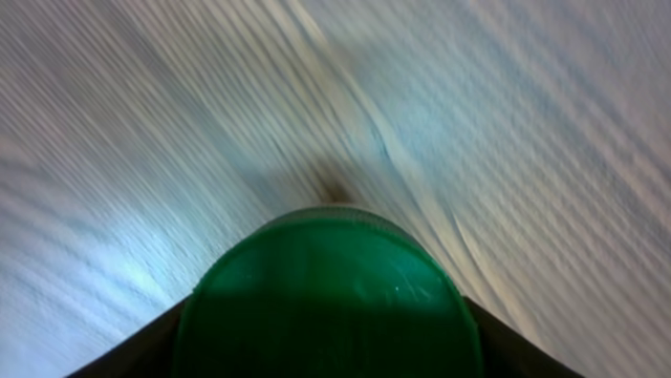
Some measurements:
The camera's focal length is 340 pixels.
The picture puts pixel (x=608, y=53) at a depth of 7.1in.
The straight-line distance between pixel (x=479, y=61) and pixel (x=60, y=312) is 11.2in.
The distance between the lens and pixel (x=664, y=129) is 7.5in.
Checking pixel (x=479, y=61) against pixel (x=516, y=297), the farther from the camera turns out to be pixel (x=516, y=297).
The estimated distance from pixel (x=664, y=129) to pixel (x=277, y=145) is 8.6in.
